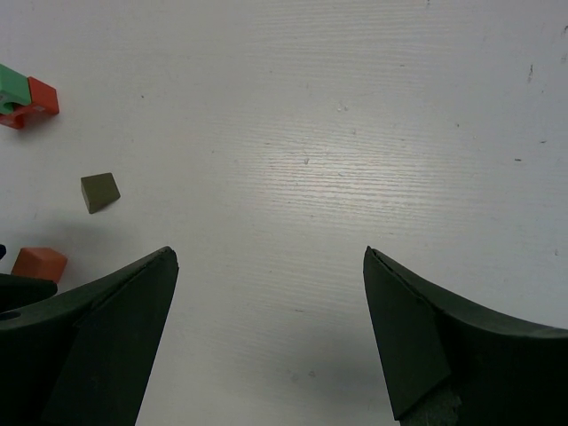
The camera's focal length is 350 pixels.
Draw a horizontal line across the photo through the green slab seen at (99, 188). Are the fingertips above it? No.
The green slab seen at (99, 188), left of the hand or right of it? Easy: left.
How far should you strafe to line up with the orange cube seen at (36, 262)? Just about 0.232 metres to the left.
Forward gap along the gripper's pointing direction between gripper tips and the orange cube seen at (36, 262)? Approx. 0.093 metres.
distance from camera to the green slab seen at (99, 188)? The depth is 0.341 metres.
